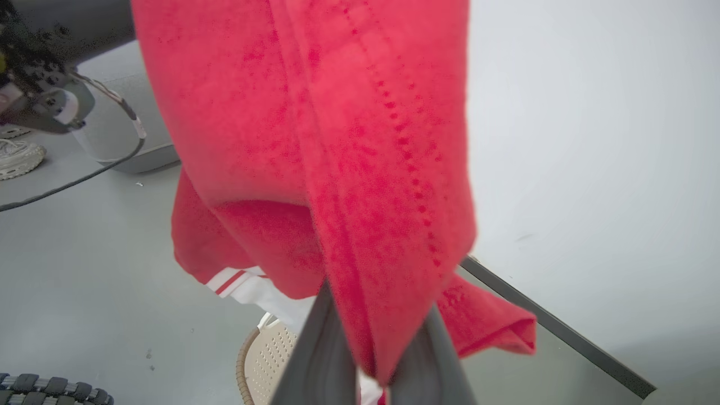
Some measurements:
The estimated depth of point (x=156, y=355) from the camera is 52 cm.
Comparing point (x=229, y=341) with point (x=592, y=126), the object at greater depth is point (x=229, y=341).
In this photo, of point (x=583, y=351) and point (x=618, y=178), the more distant one is point (x=583, y=351).
Point (x=636, y=382) appears at a camera distance of 46 cm.
The Euclidean distance from point (x=156, y=355) to point (x=82, y=342) measures 16 cm.
Point (x=82, y=342) lies at roughly 52 cm from the camera.
From point (x=583, y=351) to point (x=618, y=178) it is 35 cm.
